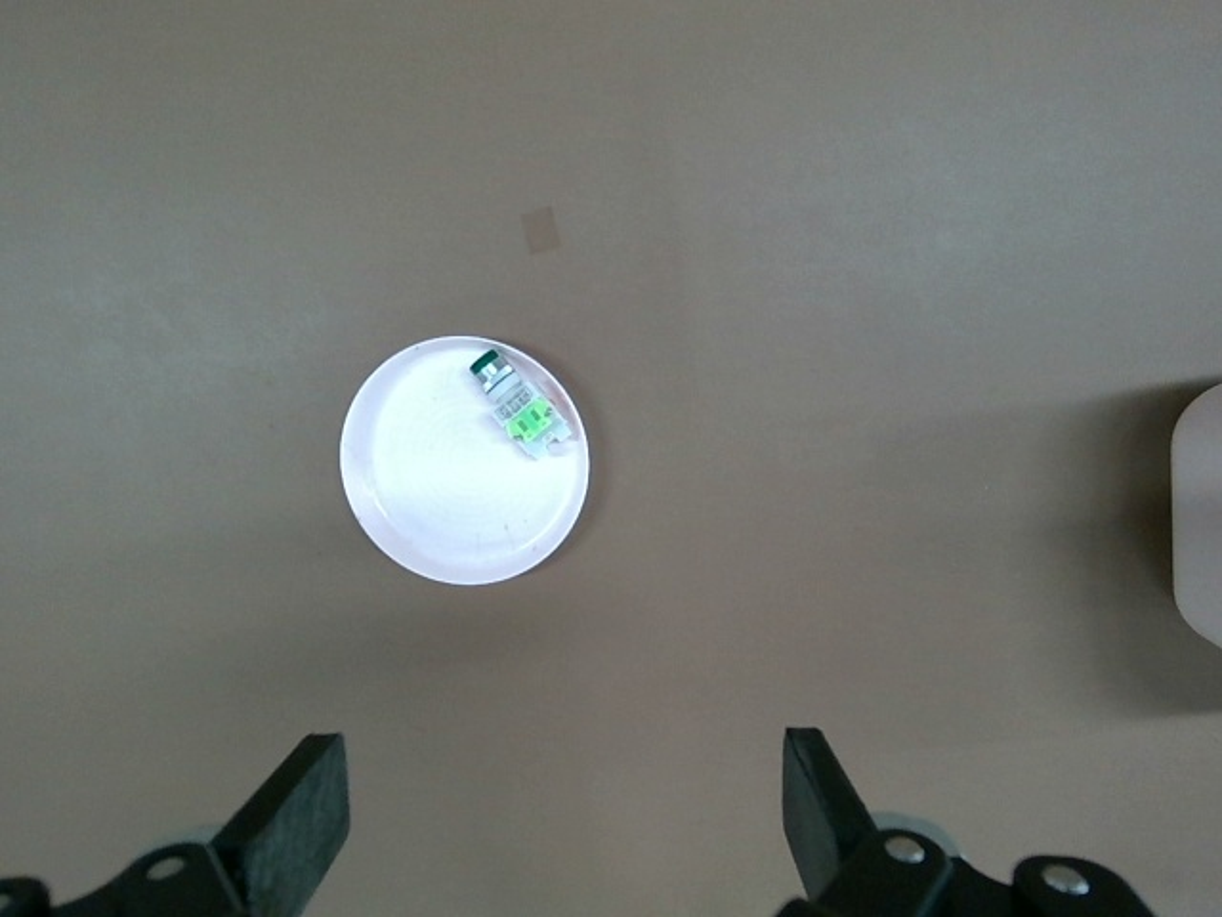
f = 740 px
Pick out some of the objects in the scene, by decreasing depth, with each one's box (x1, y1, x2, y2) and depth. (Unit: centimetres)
white round plate: [340, 336, 590, 585], 56.2 cm
small clear plastic bottle: [470, 350, 571, 458], 52.5 cm

